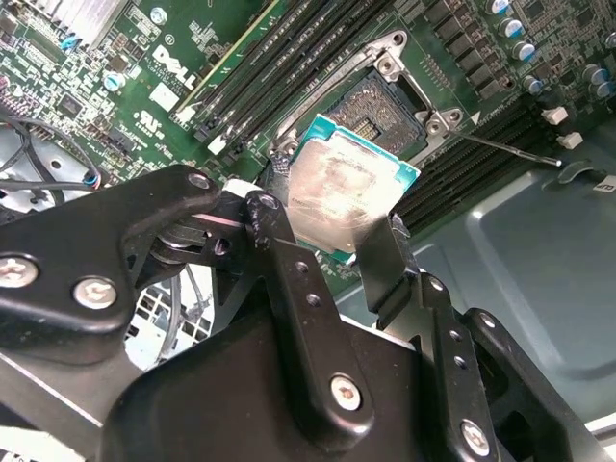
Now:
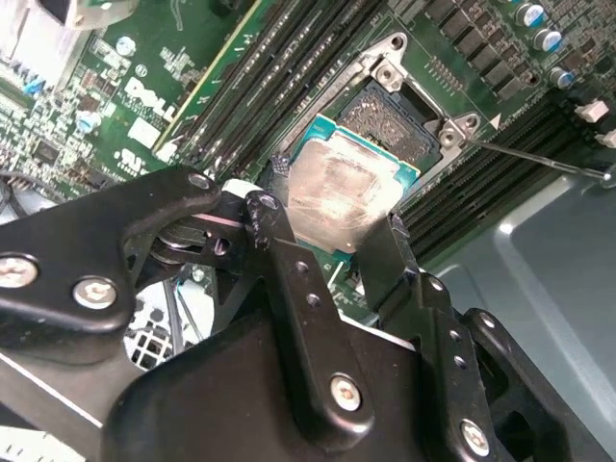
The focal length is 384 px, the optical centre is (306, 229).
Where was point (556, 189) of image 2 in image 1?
[522, 182]
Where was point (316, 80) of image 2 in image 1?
[325, 64]
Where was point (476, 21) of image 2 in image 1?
[466, 28]
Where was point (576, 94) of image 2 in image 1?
[542, 99]
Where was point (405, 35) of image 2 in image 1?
[406, 33]
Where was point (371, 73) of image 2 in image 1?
[373, 63]
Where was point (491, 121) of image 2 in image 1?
[472, 117]
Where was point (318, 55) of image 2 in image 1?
[329, 42]
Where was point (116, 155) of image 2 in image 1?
[136, 115]
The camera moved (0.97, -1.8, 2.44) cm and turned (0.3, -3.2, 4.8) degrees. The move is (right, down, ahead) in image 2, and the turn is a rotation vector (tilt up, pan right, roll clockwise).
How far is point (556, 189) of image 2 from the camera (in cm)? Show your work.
In image 1: (522, 182)
Lens distortion: small
Without the rotation = (522, 182) rotated by (-0.3, 3.2, -4.8) degrees = (546, 163)
Parallax in y = 163 − 189 = -26 px
Pixels from centre = 163 − 229 = -66 px
Depth = (focal length × move down − pixels from centre × move ahead) ÷ parallax = (384 × (-1.8) − (-66) × 2.44) ÷ (-26) = (-691.2 − (-161.04)) ÷ (-26) = -530.16 ÷ (-26) = 20.4 cm
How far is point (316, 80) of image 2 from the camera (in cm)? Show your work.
In image 1: (325, 64)
Lens distortion: small
Without the rotation = (325, 64) rotated by (-0.3, 3.2, -4.8) degrees = (333, 64)
Parallax in x = 333 − 316 = 17 px
Pixels from centre = 333 − 306 = 27 px
Depth = (focal length × move right − pixels from centre × move ahead) ÷ parallax = (384 × 0.97 − 27 × 2.44) ÷ 17 = (372.48 − 65.88) ÷ 17 = 306.6 ÷ 17 = 18.0 cm
